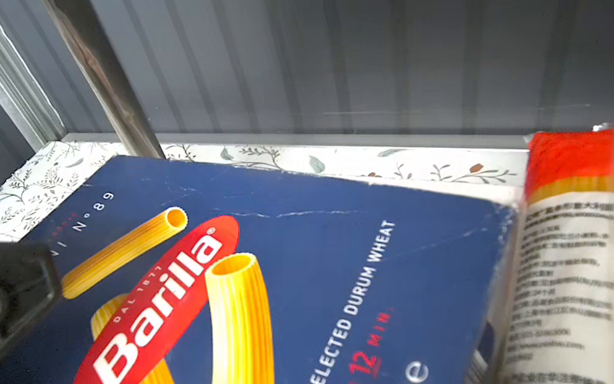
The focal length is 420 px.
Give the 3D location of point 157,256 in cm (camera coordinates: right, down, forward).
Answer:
(-6.1, 2.4, 15.9)

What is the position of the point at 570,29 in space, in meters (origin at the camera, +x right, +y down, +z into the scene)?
(0.184, -0.106, 0.344)

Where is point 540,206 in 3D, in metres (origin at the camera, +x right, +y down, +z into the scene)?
(0.100, 0.007, 0.202)

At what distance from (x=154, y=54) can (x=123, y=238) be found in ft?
1.218

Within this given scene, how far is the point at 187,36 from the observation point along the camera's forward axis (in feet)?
1.489

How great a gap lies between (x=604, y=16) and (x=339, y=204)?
282mm

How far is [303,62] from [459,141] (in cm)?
16.3

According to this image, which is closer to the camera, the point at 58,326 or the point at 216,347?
the point at 216,347

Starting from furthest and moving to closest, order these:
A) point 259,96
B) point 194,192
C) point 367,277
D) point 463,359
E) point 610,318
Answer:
point 259,96, point 194,192, point 610,318, point 367,277, point 463,359

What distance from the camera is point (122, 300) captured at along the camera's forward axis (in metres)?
0.146

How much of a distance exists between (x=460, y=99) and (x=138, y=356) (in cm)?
35.9

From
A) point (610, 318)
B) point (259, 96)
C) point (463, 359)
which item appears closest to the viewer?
point (463, 359)

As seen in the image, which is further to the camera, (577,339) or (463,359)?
(577,339)

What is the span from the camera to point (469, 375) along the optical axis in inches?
4.08

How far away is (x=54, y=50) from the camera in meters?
0.535

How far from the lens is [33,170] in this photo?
1.740 ft

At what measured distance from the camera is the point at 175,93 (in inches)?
20.30

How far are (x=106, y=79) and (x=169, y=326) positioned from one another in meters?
0.194

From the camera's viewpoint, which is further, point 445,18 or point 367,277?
point 445,18

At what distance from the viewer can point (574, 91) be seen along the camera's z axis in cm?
37.1

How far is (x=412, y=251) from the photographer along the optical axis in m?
0.133

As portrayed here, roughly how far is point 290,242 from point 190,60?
0.385 m

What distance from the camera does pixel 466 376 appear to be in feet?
0.337
